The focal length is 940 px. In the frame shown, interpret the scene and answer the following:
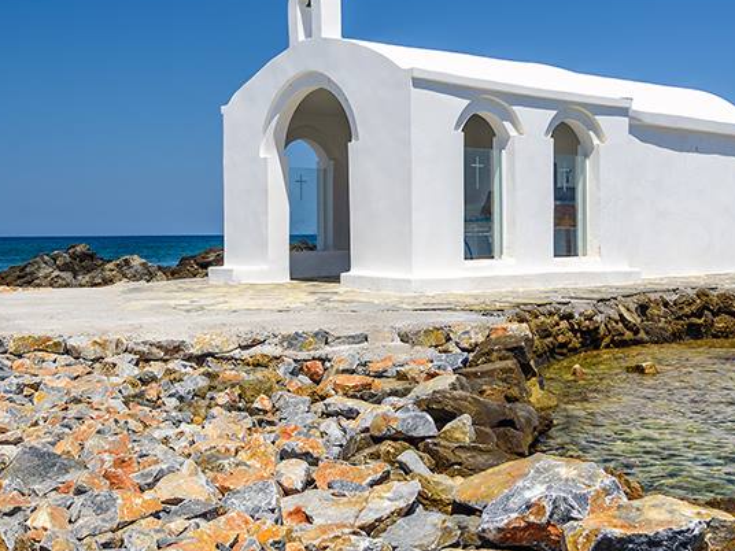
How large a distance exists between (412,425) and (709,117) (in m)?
17.1

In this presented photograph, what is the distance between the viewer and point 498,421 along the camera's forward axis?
295 inches

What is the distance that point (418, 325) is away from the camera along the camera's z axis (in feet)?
33.0

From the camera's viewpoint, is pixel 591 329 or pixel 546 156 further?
pixel 546 156

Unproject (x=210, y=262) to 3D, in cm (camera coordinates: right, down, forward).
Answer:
(-460, -38, 2714)

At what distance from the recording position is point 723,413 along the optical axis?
376 inches

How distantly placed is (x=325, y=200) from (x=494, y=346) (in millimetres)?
11252

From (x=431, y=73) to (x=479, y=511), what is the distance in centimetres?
1030

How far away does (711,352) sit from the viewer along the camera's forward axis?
13.8m

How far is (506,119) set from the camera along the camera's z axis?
16.0m

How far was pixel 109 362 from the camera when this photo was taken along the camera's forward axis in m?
8.85

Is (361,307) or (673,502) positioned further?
(361,307)

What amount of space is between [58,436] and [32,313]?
5786mm

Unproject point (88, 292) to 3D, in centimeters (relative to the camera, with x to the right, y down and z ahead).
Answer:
(-482, 29, 1591)

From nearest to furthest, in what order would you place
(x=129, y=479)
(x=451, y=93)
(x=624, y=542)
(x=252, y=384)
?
(x=624, y=542), (x=129, y=479), (x=252, y=384), (x=451, y=93)

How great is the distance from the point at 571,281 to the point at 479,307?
518cm

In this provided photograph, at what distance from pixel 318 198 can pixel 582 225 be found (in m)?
5.78

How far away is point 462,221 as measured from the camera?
50.7 feet

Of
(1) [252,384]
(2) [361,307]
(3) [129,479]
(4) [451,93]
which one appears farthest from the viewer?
(4) [451,93]

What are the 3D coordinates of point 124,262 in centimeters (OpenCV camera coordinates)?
(-673, -36, 2550)

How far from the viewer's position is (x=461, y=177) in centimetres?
1512

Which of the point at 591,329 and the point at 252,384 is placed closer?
the point at 252,384

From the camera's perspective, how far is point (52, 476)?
5.75 m
